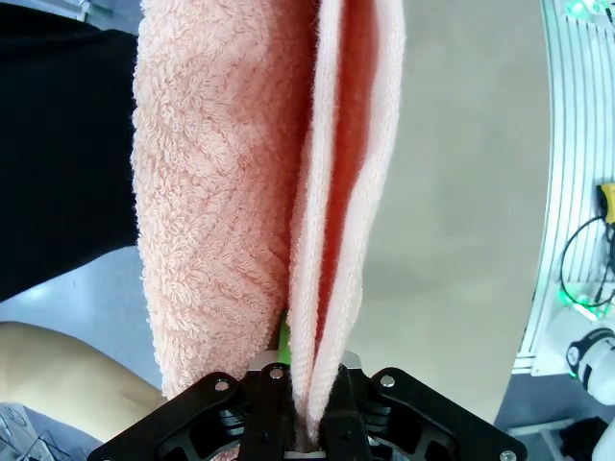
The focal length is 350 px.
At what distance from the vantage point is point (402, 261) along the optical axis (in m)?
0.529

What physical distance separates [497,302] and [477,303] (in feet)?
0.123

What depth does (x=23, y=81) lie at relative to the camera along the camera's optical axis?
0.263m

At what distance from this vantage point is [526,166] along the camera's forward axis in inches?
18.21

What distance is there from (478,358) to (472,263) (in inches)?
7.23

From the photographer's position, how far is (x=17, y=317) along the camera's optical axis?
194.0 centimetres

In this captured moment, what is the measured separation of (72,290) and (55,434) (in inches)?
71.96

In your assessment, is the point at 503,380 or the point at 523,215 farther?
the point at 503,380

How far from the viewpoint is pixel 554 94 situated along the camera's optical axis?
0.539m

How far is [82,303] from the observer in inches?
69.58

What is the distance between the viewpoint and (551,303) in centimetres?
63.4

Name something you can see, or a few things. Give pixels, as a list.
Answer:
- towel [251, 192]
- forearm [67, 369]

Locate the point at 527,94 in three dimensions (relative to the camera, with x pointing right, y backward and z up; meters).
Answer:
(0.343, -0.436, 0.221)

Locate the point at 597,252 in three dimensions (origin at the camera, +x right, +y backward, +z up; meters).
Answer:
(0.654, -0.591, -0.036)

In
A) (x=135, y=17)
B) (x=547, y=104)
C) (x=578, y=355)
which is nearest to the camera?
(x=547, y=104)

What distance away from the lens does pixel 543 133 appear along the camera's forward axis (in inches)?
17.53

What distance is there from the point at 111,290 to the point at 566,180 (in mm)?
2009

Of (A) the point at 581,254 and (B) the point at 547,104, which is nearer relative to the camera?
(B) the point at 547,104
